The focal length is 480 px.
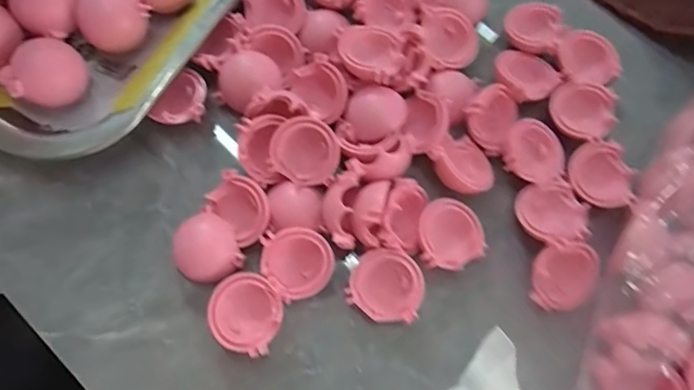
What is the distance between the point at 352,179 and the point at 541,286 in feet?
0.306

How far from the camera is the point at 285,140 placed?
0.208m

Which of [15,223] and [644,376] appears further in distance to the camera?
[15,223]

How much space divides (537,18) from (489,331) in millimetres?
157

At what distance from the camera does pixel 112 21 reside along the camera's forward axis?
0.718 feet

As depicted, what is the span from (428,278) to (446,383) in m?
0.044

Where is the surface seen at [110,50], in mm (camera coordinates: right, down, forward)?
(-111, -68, 228)

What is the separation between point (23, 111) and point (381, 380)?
0.195m

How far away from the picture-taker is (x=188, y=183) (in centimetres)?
22.1

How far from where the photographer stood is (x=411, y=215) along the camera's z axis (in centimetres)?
21.5

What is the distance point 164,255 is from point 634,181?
212 mm

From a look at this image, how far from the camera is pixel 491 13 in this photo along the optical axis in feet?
0.858

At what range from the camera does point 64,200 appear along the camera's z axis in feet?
0.712

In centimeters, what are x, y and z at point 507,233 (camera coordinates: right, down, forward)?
(7.5, 1.8, 22.6)

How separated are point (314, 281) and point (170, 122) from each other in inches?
3.79

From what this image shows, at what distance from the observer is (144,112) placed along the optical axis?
20.9cm

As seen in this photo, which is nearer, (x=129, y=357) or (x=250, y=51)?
(x=129, y=357)

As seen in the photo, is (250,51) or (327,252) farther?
(250,51)

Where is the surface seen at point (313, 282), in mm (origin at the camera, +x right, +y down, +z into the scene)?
(-14, 37, 204)

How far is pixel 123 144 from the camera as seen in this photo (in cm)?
22.3

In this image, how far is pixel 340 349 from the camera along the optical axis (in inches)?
8.10
